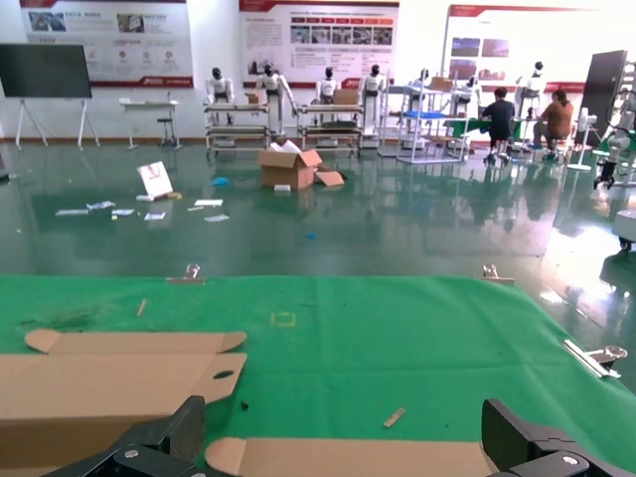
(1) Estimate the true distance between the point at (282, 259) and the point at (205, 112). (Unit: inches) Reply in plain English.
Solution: From the point at (282, 259) to the point at (205, 112) it is 173.5in.
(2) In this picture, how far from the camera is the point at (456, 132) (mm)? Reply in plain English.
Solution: The point at (456, 132) sits 6234mm from the camera.
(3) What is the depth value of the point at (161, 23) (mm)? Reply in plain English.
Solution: The point at (161, 23) appears at a camera distance of 6049mm.
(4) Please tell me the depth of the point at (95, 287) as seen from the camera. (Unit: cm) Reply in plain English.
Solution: The point at (95, 287) lies at roughly 70.6cm from the camera.
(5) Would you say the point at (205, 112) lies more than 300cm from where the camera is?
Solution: yes
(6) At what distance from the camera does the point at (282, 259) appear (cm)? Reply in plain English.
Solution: The distance from the camera to the point at (282, 259) is 273.2cm.
